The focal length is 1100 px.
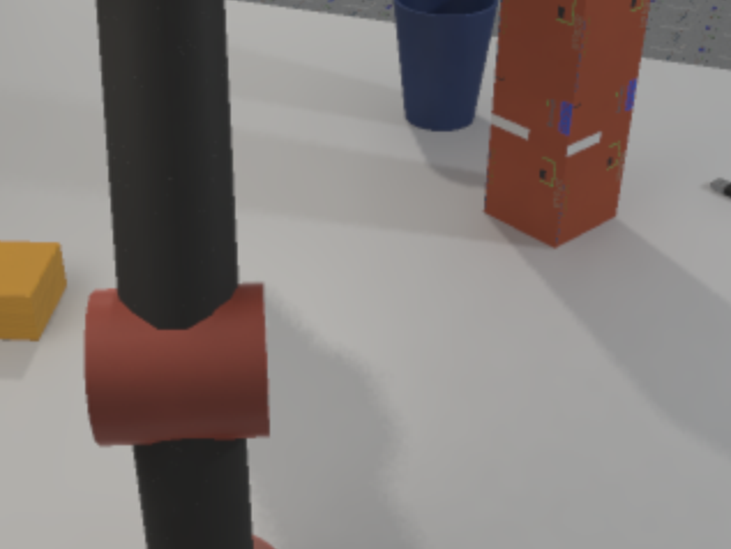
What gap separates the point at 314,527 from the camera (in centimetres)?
52.9

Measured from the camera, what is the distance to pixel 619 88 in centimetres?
71.9

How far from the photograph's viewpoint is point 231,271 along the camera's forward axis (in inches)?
14.91

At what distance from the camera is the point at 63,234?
758 mm

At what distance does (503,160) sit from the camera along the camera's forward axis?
0.755 metres

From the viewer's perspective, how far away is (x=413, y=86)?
2.910 feet

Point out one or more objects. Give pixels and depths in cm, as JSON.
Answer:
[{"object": "box", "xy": [566, 74], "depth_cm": 68.6}, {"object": "cup", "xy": [443, 51], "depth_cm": 85.6}]

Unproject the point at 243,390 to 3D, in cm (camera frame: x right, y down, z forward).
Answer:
(-4.1, 3.9, 36.8)

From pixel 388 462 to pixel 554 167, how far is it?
0.832 feet

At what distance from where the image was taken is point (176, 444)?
0.385 meters

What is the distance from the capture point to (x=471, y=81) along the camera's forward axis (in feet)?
2.895

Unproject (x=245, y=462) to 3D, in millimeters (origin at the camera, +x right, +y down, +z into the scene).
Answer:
(-45, 71, 412)
